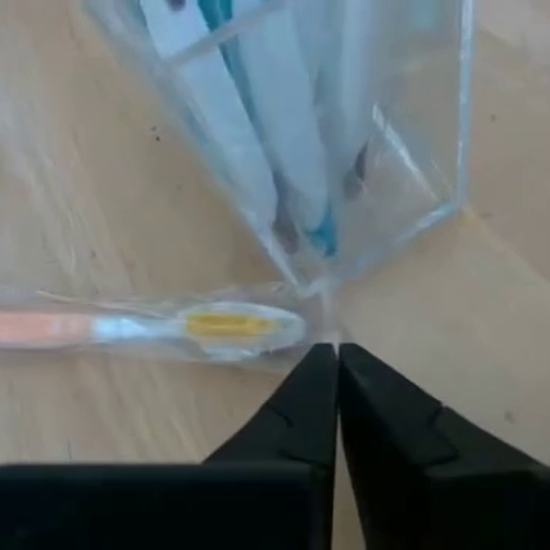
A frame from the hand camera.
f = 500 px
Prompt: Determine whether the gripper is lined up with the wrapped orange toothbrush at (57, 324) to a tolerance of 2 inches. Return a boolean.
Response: false

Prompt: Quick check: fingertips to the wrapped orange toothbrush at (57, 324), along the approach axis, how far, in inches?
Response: approximately 1.9 inches

